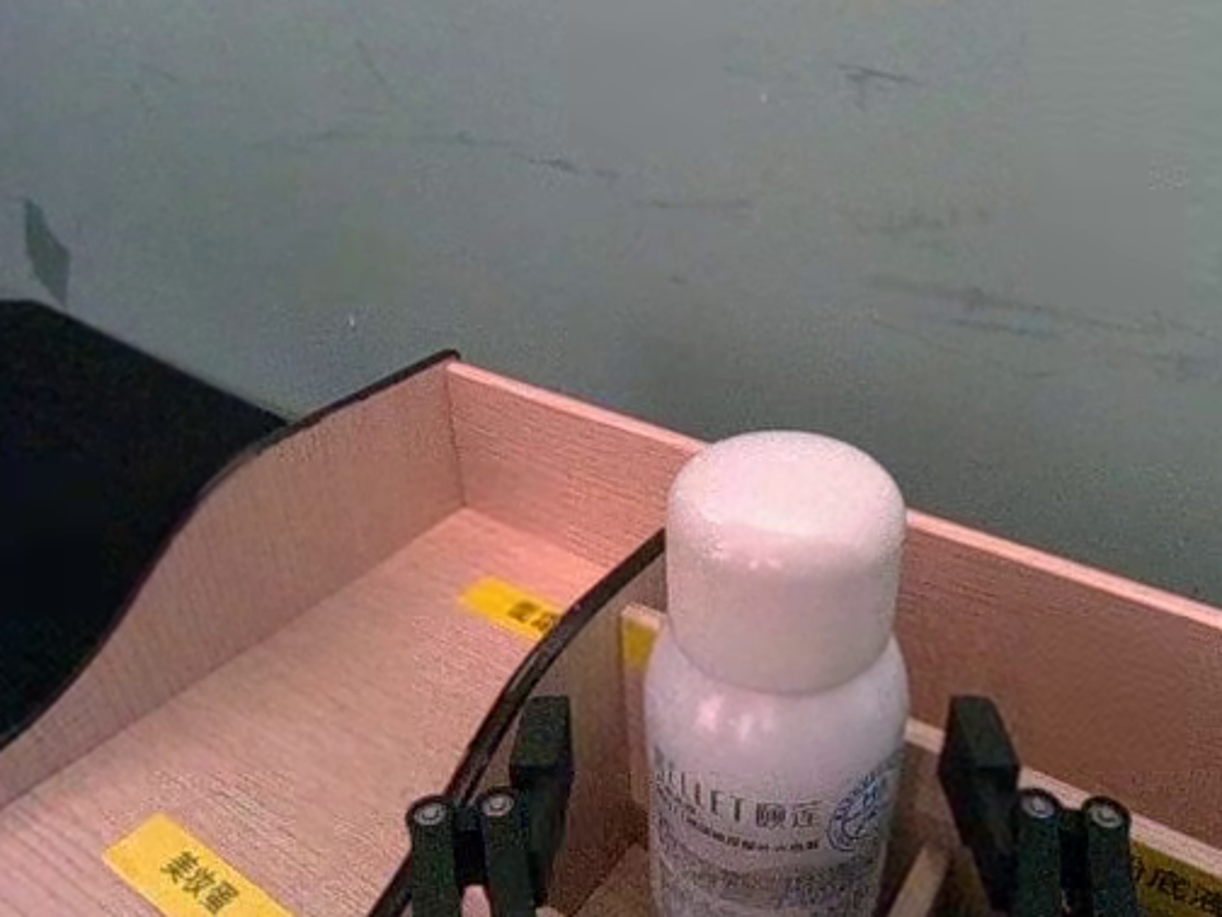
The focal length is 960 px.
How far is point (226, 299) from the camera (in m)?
0.550
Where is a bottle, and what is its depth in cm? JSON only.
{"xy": [779, 699], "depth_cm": 14.1}
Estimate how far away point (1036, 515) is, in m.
0.304
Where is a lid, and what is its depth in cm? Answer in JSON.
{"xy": [784, 517], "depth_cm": 13.5}
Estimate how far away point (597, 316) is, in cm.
38.0
